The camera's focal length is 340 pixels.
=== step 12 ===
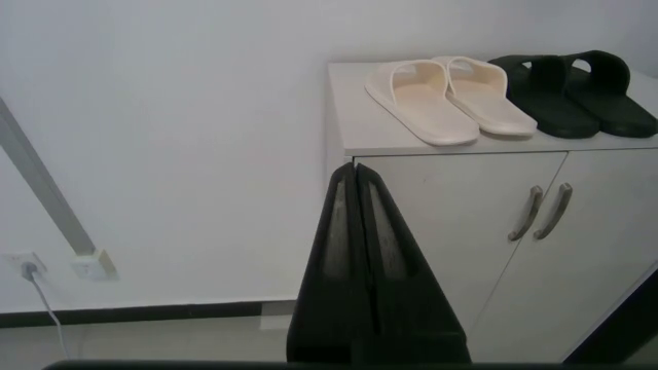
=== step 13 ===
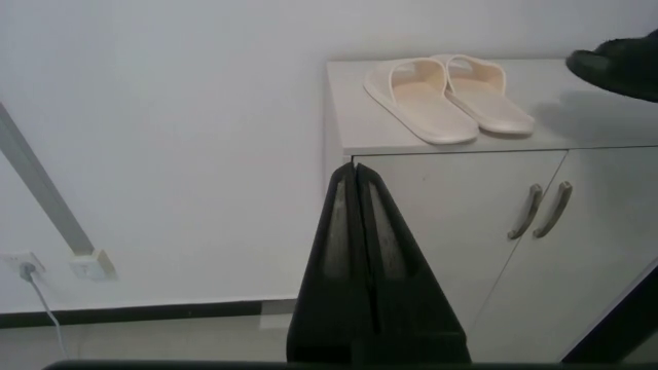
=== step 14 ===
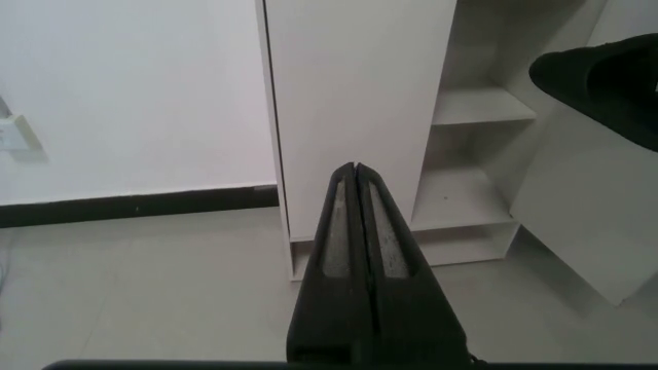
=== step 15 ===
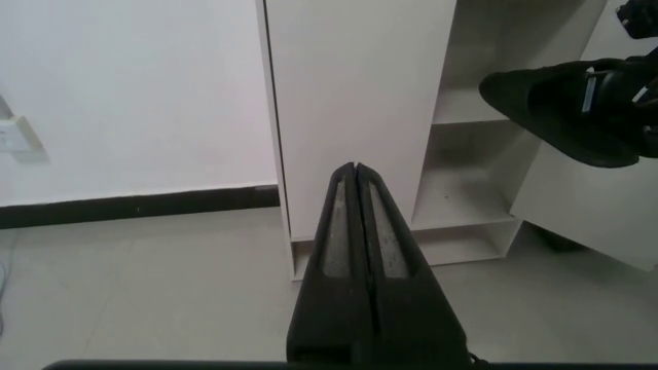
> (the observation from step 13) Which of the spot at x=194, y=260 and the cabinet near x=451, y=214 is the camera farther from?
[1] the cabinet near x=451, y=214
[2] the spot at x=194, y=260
2
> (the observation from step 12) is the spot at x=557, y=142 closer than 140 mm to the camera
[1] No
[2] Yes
1
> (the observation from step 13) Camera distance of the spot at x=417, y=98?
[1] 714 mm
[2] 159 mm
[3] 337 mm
3
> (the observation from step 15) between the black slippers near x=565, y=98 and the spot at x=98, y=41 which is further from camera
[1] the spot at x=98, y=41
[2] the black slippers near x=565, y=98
1
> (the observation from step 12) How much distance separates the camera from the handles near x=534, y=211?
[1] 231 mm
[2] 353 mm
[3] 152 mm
2
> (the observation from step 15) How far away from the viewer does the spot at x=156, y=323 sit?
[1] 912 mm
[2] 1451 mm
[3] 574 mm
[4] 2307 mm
3
